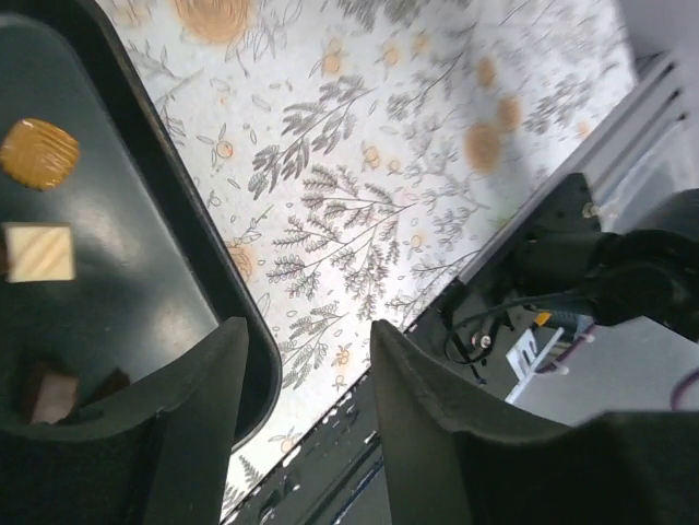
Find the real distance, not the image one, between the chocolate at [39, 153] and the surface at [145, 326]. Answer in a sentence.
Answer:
I'd say 9cm.
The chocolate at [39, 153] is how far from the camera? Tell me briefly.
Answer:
18cm from the camera.
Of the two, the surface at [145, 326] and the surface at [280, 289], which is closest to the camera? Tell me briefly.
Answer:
The surface at [145, 326], it seems.
